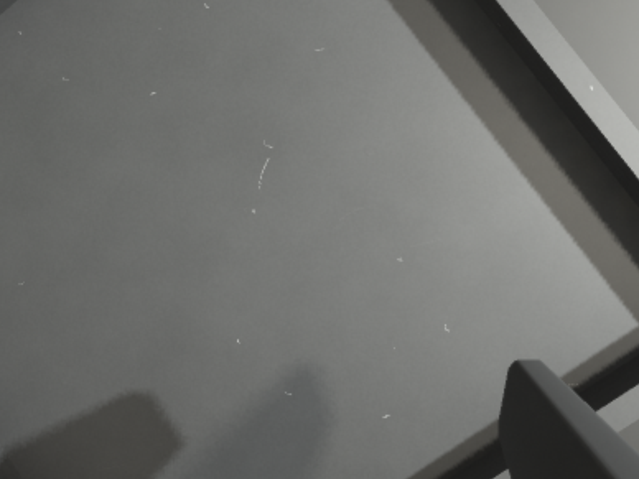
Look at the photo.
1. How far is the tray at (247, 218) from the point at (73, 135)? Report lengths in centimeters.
5.3 centimeters
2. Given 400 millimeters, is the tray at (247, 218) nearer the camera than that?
yes
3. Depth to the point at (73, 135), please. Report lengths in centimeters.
18.0 centimeters
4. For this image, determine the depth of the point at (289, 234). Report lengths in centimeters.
17.5 centimeters
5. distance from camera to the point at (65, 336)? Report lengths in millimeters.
183 millimeters
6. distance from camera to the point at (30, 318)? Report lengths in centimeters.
18.4 centimeters
